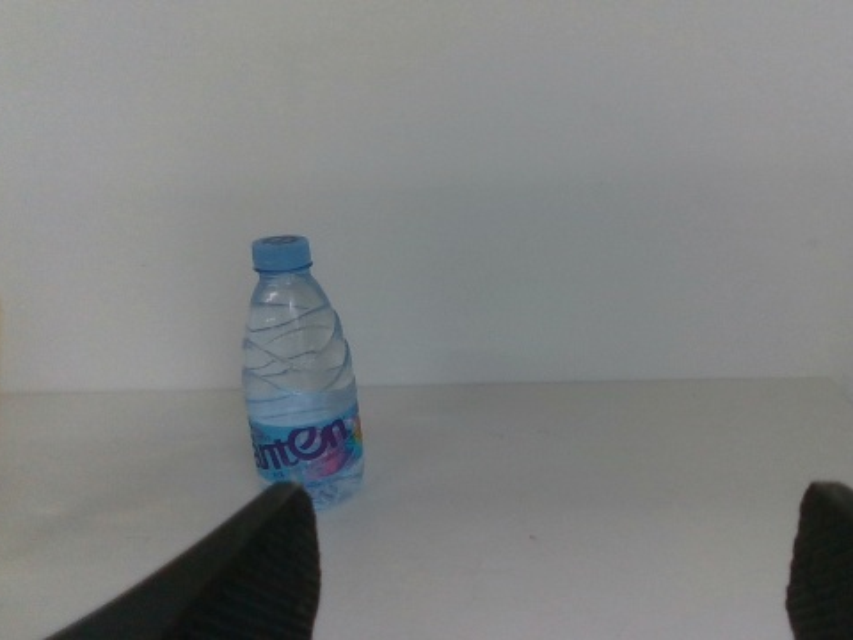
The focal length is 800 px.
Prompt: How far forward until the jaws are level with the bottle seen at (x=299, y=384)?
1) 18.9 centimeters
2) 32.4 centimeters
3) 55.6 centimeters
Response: 2

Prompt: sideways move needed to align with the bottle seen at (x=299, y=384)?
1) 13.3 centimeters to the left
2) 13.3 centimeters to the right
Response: 1

